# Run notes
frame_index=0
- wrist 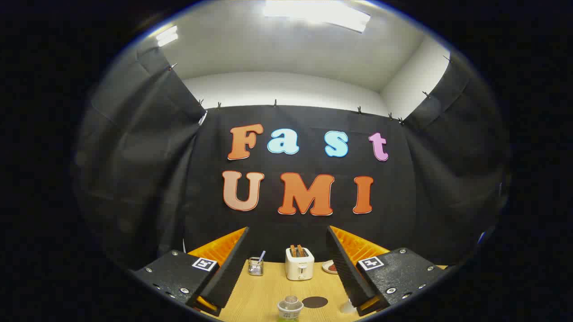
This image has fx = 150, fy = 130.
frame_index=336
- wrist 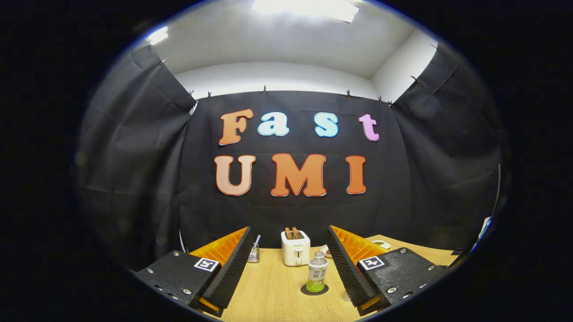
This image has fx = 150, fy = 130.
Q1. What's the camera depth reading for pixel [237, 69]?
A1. 213.1 cm

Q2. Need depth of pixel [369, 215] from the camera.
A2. 83.1 cm

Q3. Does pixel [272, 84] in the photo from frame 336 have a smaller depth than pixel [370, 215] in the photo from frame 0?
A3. no

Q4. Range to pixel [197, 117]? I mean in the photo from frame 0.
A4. 115.3 cm

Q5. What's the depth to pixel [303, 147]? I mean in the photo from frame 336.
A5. 95.8 cm

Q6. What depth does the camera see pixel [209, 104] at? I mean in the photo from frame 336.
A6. 115.4 cm

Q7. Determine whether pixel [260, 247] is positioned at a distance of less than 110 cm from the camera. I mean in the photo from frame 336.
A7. yes

